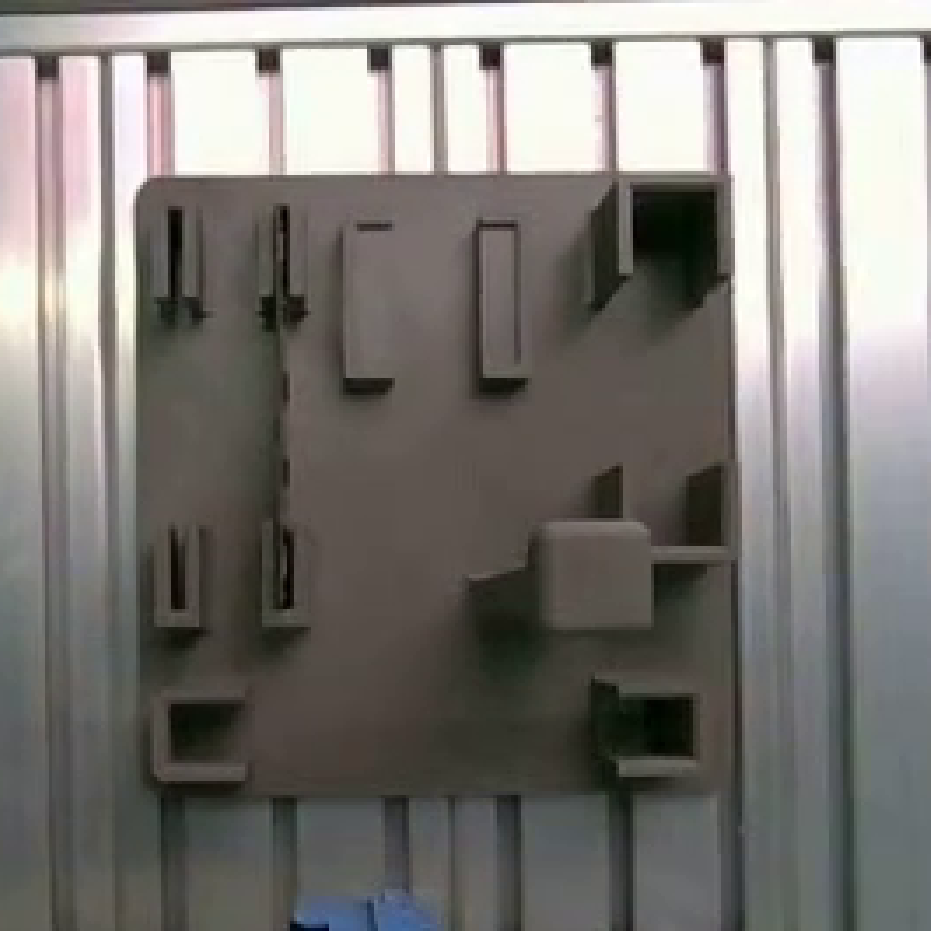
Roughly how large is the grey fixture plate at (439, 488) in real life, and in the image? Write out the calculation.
Physical size ≈ 21.3 cm
Opposite edges: (435, 180), (435, 792)
Apparent size = 792 - 180 = 612 px
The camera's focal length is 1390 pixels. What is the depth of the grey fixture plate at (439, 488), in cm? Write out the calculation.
Depth = focal length × physical size / apparent size = 1390 × 21.3 / 612 = 48.4 cm
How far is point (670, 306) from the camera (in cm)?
48.2
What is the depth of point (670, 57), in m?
0.491
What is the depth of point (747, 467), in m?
0.493
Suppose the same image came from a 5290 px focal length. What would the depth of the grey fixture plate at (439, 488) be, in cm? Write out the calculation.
Depth = focal length × physical size / apparent size = 5290 × 21.3 / 612 = 184.1 cm
